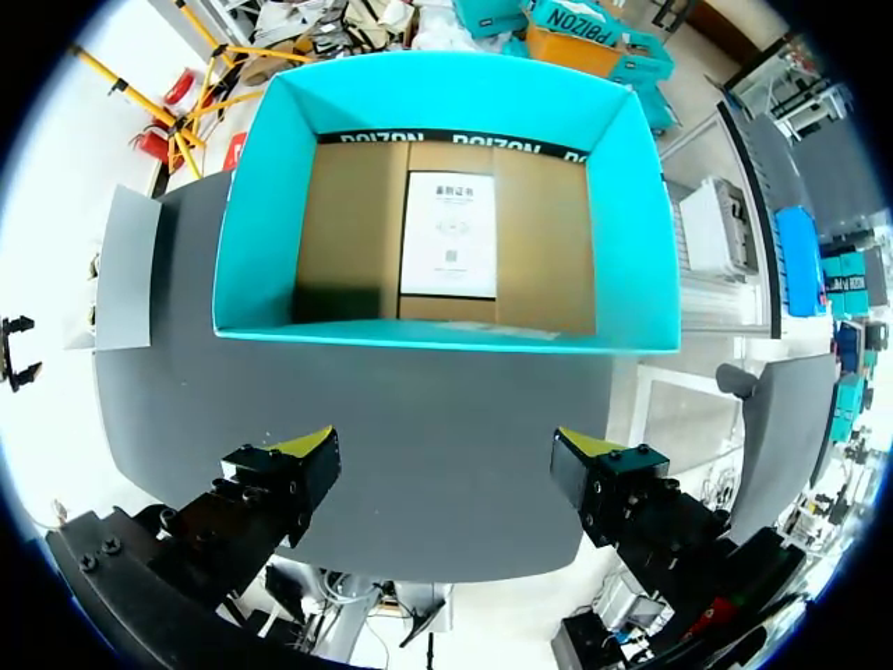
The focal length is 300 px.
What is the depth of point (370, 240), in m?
0.347
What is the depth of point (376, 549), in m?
0.351
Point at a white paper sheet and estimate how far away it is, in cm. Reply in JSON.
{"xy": [449, 232], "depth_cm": 35.0}
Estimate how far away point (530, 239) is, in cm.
34.9
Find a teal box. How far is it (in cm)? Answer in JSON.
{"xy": [250, 208], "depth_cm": 22.3}
